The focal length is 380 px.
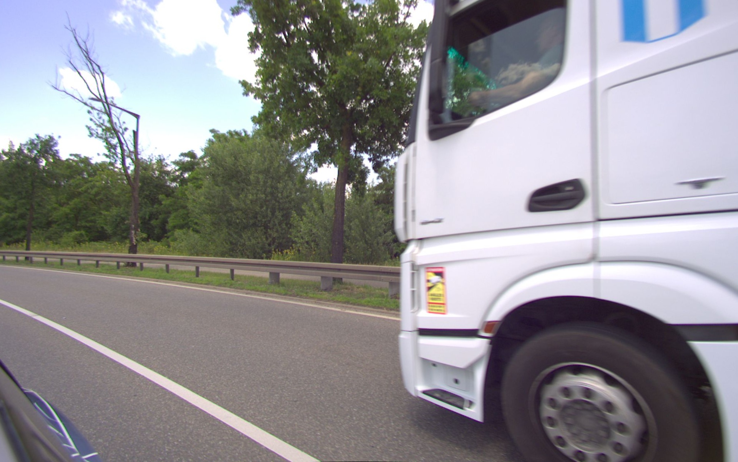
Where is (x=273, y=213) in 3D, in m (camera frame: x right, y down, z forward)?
(-4.96, -0.87, 21.26)

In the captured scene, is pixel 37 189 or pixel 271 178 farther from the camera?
pixel 37 189

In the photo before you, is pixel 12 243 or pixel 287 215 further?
pixel 12 243

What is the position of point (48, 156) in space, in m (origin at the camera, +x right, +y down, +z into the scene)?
(-19.45, -4.40, 23.70)

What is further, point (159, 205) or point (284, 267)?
point (159, 205)

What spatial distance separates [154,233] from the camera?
37315mm

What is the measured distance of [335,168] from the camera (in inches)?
390

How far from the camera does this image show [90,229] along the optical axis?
46114mm

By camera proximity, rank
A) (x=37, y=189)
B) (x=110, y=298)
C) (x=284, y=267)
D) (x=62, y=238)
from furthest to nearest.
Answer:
(x=62, y=238) > (x=37, y=189) > (x=284, y=267) > (x=110, y=298)

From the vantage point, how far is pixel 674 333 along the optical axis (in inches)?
68.8

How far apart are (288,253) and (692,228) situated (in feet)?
65.0

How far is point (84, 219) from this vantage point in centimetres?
4465

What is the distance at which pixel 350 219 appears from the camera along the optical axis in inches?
659

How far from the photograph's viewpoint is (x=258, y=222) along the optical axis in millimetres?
18871

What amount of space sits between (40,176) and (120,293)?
56.0ft

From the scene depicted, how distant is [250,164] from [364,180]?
1162 centimetres

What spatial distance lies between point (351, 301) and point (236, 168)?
1392 centimetres

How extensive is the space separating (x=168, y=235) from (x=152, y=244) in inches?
145

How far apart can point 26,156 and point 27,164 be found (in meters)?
1.13

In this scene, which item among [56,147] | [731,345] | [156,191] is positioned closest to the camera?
[731,345]

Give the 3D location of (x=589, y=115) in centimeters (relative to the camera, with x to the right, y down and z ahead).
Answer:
(116, -57, 196)

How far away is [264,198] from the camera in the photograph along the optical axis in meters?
19.3

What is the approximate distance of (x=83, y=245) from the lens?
40.1 metres
